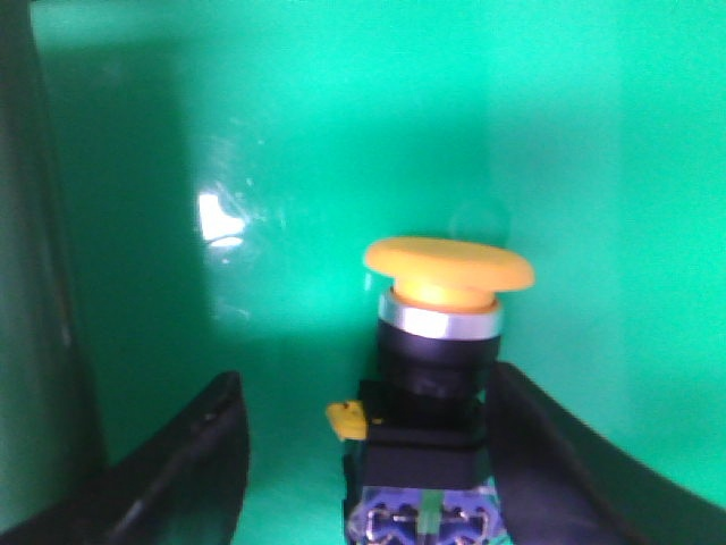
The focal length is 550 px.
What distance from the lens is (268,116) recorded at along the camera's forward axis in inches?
5.04

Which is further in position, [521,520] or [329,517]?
[329,517]

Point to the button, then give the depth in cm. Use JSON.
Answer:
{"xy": [444, 340], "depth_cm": 11.5}

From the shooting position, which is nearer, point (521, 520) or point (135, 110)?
point (521, 520)

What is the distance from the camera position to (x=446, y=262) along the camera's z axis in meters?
0.116

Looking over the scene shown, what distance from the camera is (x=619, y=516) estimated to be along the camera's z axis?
0.216ft

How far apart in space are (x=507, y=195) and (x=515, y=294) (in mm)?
25

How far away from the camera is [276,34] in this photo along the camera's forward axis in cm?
12.6

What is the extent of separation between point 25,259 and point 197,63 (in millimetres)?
62

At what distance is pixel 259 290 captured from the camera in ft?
0.431

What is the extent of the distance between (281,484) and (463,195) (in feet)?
0.273

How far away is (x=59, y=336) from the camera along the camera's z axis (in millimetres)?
87

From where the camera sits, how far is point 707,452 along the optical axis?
149mm

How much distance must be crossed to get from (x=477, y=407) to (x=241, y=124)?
83 millimetres

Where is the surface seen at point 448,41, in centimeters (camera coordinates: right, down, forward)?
(1.9, -5.2, 13.1)

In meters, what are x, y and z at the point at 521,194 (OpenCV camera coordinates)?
(0.038, -0.016, 0.138)

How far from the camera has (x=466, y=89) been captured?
0.133 meters

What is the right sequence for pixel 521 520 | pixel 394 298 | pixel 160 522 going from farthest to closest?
1. pixel 394 298
2. pixel 521 520
3. pixel 160 522
